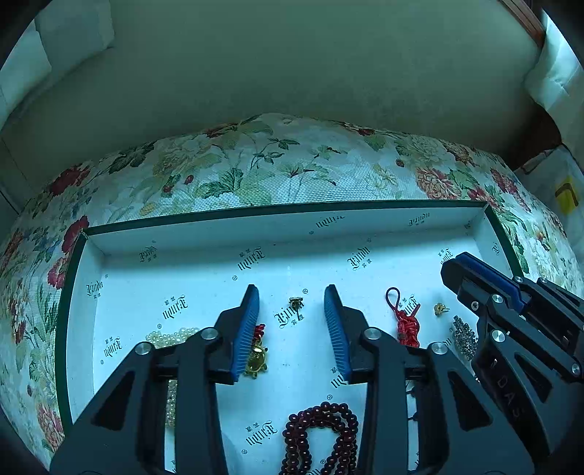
Of the point at (295, 99) and the point at (309, 380), the camera is farther from the point at (295, 99).
Of the point at (292, 87) and the point at (452, 347), the camera is farther from the point at (292, 87).
Of the point at (157, 364) and the point at (284, 124), the camera is farther from the point at (284, 124).
From where the picture was taken, the point at (400, 229) is about 15.3 cm away.
The vector from the point at (292, 87) to the point at (452, 347) has a length of 33.8 cm.
